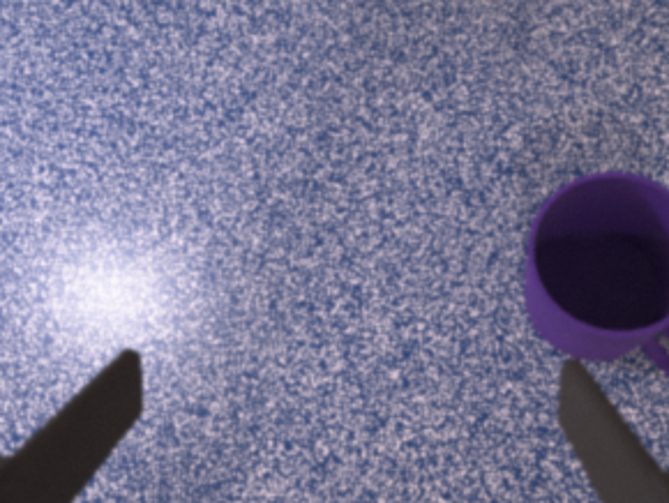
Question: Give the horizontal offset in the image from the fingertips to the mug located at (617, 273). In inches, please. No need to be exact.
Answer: That's 6 inches to the right.

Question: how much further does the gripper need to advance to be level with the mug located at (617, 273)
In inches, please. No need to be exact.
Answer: 11 inches or so.

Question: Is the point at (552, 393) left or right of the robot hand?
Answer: Right.

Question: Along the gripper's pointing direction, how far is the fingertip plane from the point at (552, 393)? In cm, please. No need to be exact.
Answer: 25 centimetres in the pointing direction.

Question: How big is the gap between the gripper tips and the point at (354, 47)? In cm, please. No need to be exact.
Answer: Distance is 40 centimetres.

